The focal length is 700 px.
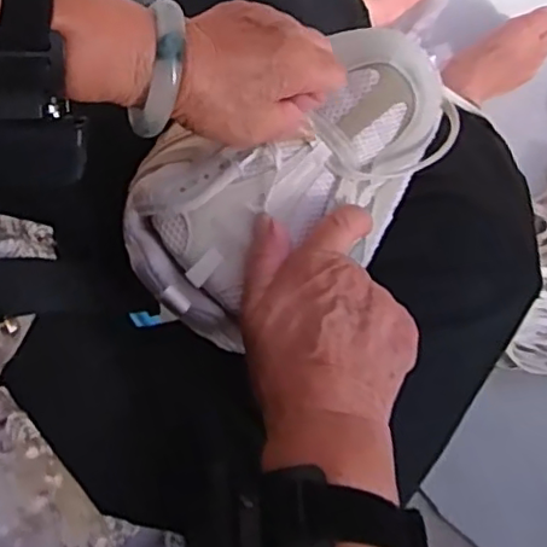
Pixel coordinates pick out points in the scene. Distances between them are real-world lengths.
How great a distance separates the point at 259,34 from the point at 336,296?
0.13 m

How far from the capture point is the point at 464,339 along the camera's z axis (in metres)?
0.45

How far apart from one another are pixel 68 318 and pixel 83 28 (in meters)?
0.14

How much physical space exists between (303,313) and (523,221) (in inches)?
9.38

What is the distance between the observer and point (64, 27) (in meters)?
0.28

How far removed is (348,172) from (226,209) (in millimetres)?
77

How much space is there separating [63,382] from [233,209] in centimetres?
12.9

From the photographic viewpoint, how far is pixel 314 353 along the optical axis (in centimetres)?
34.8

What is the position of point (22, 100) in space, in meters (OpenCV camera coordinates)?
(-0.114, -0.078, 0.302)

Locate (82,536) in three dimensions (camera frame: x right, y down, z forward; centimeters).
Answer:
(-6.5, 8.5, 24.8)

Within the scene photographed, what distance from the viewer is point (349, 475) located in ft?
1.03

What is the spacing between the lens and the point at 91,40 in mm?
286

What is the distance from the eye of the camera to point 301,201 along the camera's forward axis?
1.301ft

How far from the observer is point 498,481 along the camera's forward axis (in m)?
0.81

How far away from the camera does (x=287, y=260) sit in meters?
0.37

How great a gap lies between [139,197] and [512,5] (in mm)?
660

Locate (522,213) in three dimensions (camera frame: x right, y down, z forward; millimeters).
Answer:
(179, -48, 529)

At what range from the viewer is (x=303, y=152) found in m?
0.40
